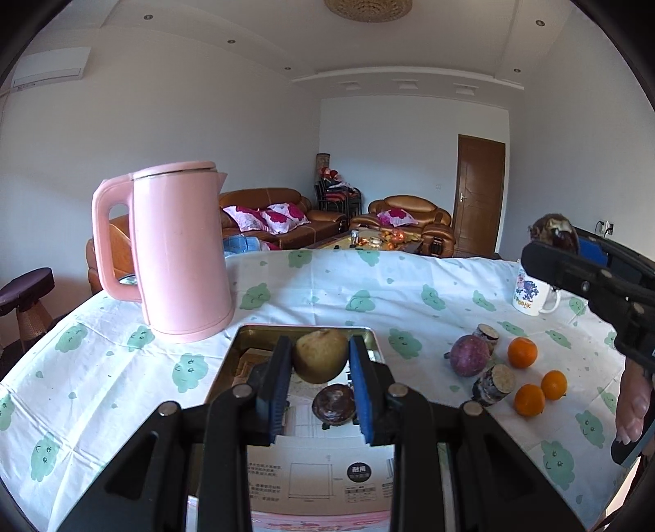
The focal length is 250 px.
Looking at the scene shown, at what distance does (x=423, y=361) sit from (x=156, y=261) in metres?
0.348

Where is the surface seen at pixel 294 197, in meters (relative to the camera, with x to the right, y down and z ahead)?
(-0.391, -1.232, 3.570)

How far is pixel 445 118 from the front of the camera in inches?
128.34

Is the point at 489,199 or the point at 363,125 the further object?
the point at 363,125

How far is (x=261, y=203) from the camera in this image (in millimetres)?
2964

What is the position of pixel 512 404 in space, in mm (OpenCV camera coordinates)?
(215, 139, 192)

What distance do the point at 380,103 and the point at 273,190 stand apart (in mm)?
2670

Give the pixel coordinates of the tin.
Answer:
(371, 339)

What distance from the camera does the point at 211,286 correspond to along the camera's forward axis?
30.8cm

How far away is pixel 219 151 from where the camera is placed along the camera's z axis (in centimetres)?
252.3

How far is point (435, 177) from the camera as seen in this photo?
3.696 meters

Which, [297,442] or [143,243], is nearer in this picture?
[297,442]

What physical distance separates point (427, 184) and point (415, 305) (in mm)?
4126

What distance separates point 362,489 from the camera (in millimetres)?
134

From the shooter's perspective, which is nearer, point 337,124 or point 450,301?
point 450,301

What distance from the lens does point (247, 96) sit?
2.584 metres

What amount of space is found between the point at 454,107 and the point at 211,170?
4.712 metres

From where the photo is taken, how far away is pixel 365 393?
0.254 ft
